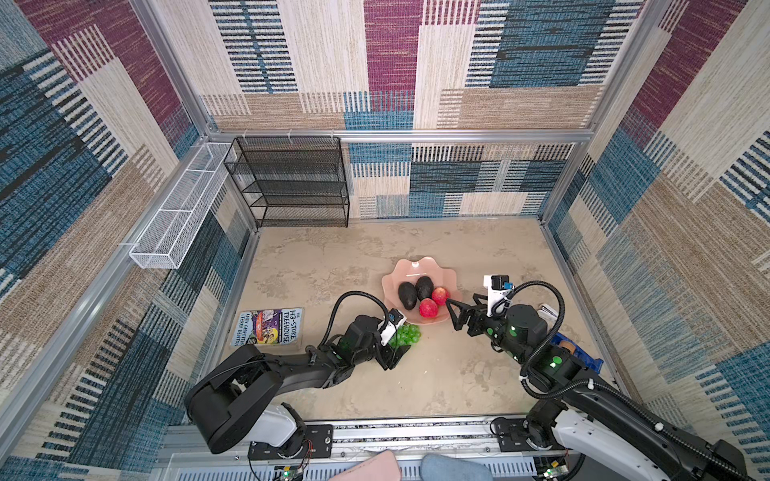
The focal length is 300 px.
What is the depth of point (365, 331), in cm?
67.8
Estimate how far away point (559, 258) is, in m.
1.166
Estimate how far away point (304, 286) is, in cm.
105.1
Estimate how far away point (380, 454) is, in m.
0.717
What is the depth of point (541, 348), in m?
0.556
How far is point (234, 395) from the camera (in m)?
0.465
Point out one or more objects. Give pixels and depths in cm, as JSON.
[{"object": "dark avocado in bowl", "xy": [424, 285], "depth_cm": 97.0}, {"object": "red fake apple", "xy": [428, 308], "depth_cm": 90.7}, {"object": "aluminium base rail", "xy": [415, 441], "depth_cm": 76.4}, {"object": "black mesh shelf rack", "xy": [286, 182], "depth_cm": 112.9}, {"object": "blue denim object front", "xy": [436, 463], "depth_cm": 69.3}]
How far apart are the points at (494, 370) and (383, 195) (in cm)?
71.8
